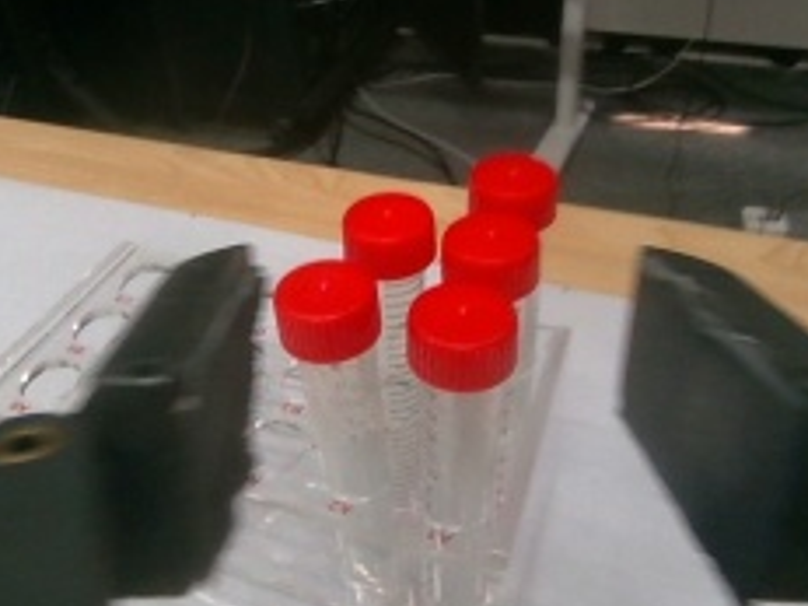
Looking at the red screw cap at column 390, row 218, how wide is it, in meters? For the red screw cap at column 390, row 218, the width is 0.020 meters.
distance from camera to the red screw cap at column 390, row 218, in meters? The distance between the lens and the red screw cap at column 390, row 218 is 0.168 meters.
